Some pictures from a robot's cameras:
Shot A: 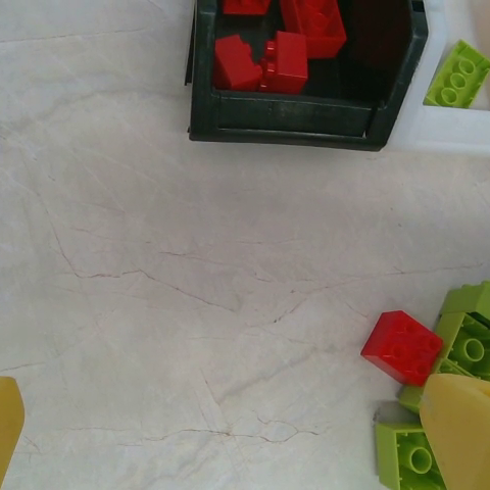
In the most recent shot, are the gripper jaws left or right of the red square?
Left
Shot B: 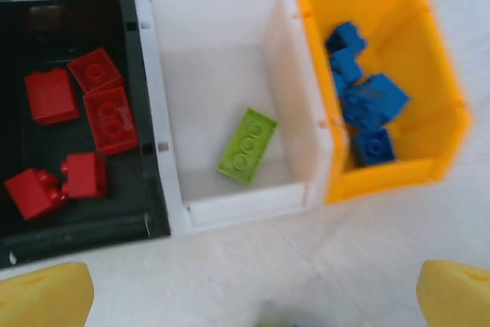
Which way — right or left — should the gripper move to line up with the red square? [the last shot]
Left
